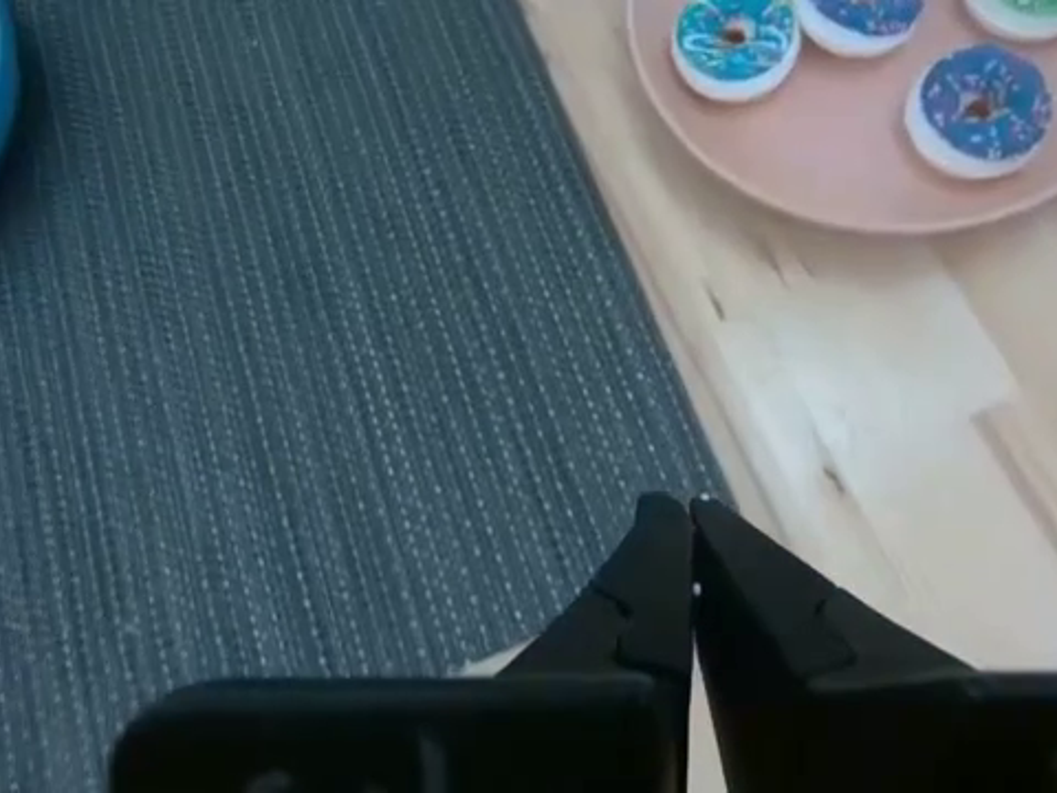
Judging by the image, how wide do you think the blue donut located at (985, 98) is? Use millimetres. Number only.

46

